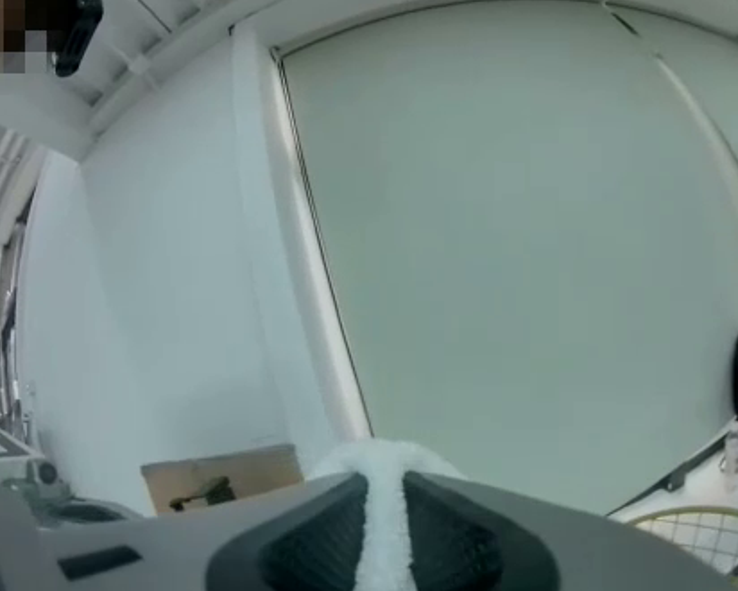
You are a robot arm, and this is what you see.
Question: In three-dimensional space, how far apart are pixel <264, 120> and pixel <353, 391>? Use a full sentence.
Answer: The Euclidean distance from pixel <264, 120> to pixel <353, 391> measures 78.2 centimeters.

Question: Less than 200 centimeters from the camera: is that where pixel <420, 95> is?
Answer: Yes.

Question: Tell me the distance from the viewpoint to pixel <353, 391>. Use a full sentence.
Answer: The camera is separated from pixel <353, 391> by 62.0 centimeters.

